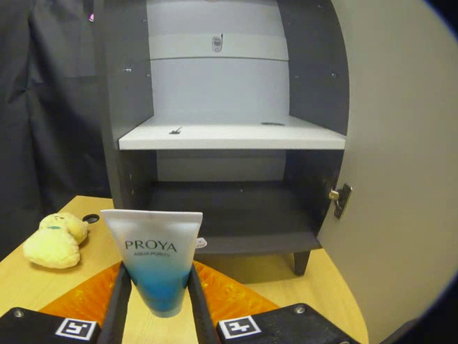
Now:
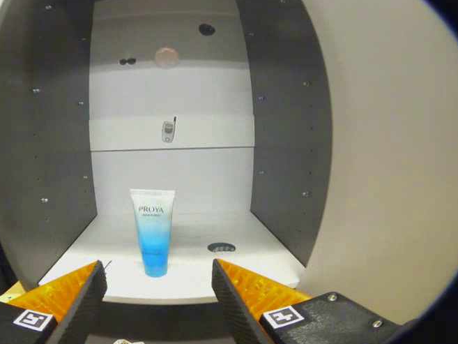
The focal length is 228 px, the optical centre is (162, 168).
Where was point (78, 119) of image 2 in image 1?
[144, 32]
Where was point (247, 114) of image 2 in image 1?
[279, 37]
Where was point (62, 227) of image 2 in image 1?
[136, 104]
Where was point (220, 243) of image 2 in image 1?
[271, 122]
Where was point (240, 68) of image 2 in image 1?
[271, 5]
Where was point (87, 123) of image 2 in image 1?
[148, 39]
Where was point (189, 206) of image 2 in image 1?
[237, 100]
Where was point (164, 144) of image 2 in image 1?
[214, 53]
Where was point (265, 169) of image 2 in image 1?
[298, 74]
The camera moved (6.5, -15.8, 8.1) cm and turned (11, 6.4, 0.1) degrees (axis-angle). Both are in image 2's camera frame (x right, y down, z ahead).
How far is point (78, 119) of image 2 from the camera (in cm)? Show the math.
In image 1: (144, 32)
Lens distortion: too large to triangulate
Depth by eye ≈ 40.0 cm
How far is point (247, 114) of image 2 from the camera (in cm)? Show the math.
In image 1: (279, 37)
Lens distortion: too large to triangulate
Depth by eye ≈ 43.9 cm
